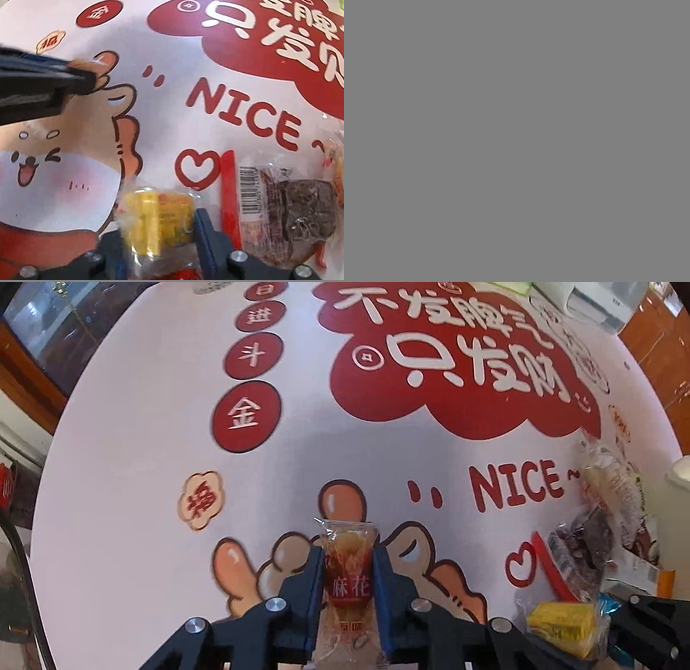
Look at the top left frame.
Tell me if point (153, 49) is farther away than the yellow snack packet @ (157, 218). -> yep
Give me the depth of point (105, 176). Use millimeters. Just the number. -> 140
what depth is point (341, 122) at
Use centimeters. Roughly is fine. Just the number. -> 16
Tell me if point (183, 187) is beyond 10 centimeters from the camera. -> yep
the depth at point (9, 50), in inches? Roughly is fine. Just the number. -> 5
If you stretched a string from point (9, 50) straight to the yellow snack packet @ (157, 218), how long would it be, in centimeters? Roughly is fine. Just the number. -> 15
